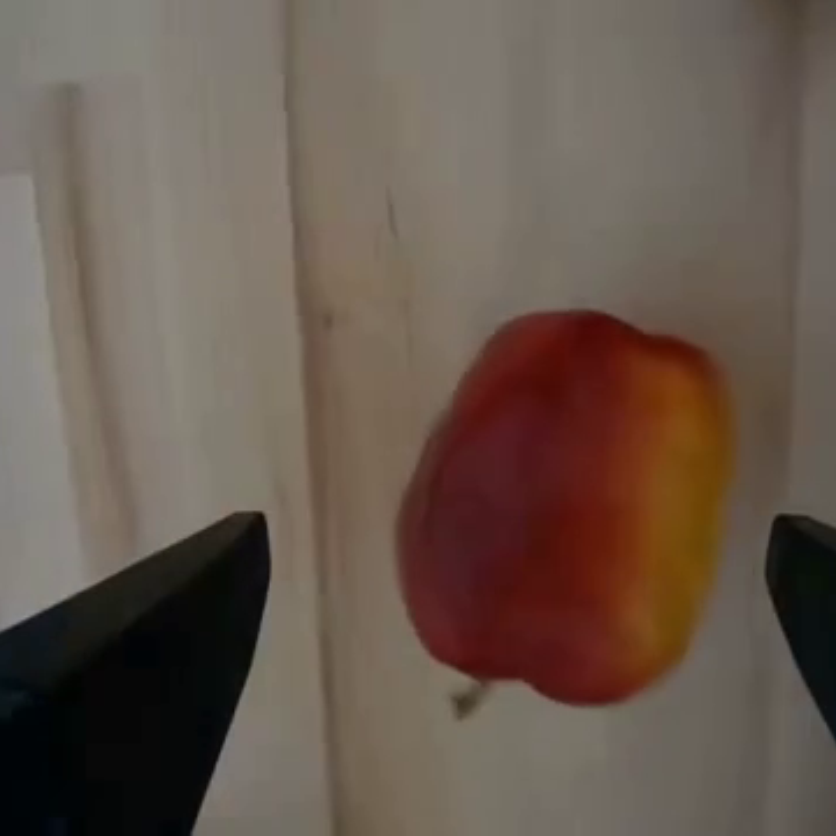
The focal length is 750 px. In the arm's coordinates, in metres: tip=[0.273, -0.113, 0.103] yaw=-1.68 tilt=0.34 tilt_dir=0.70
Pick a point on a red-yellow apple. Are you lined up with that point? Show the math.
Red-yellow apple: pixel (572, 512)
Spot straight below the gripper: (572, 487)
Gap right in the picture ≈ 0.001 m
Gap up in the picture ≈ -0.006 m
Picture right, in the arm's axes = (cos(yaw), sin(yaw)) = (cos(-1.68), sin(-1.68)) = (-0.109, -0.994)
Picture up, in the arm's axes = (-sin(yaw), cos(yaw)) = (0.994, -0.109)
Move = gap right · picture right + gap up · picture up = 0.001 · (-0.109, -0.994) + (-0.006) · (0.994, -0.109) = (-0.006, 0.000) m
Target = tip + move = (0.273, -0.113) + (-0.006, 0.000) = (0.267, -0.113) m
Distance to move = √((-0.006)² + 0.000²) = 0.006 m
Lined up (within 0.02 m)? 0.006 < 0.02, so yes
